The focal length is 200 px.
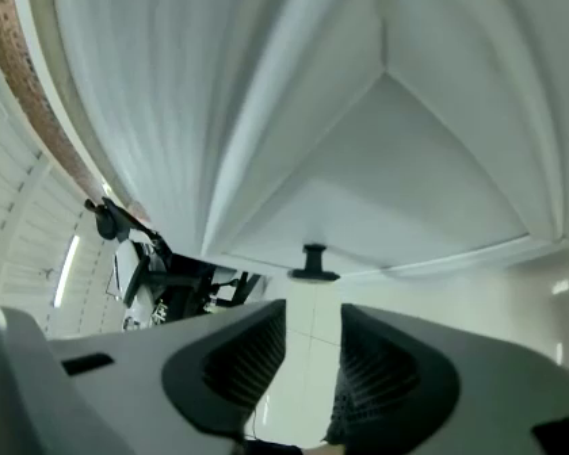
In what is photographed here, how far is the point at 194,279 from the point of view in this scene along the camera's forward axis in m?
0.909

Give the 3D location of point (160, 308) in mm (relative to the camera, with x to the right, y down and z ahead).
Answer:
(-579, 384, 895)

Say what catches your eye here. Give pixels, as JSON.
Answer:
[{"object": "black knob", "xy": [313, 262]}]

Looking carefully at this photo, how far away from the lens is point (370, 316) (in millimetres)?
90

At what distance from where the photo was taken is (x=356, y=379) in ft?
0.286

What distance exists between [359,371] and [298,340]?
2.395 ft

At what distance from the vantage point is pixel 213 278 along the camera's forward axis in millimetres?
1142

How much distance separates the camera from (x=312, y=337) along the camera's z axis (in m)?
0.658

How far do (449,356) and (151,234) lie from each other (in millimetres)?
1115

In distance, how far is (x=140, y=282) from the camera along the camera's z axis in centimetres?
79.5

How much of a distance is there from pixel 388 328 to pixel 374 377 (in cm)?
2.3

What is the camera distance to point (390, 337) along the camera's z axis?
70mm

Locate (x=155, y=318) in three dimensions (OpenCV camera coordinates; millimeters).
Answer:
(-610, 438, 886)

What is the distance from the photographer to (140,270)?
801mm
